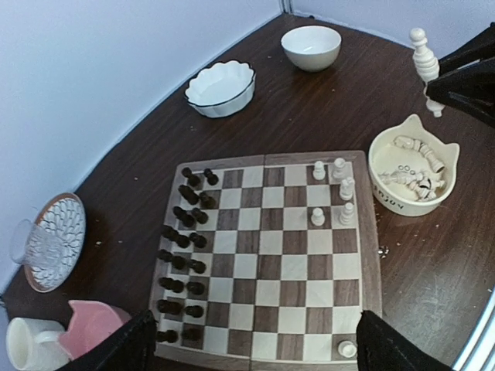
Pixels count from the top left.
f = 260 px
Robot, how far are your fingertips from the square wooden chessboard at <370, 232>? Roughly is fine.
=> 9 in
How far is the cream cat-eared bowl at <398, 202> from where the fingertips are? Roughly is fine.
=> 11 in
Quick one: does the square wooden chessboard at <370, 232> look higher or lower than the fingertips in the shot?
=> higher
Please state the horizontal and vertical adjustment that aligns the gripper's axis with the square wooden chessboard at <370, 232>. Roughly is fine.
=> right: 5 in, then down: 3 in
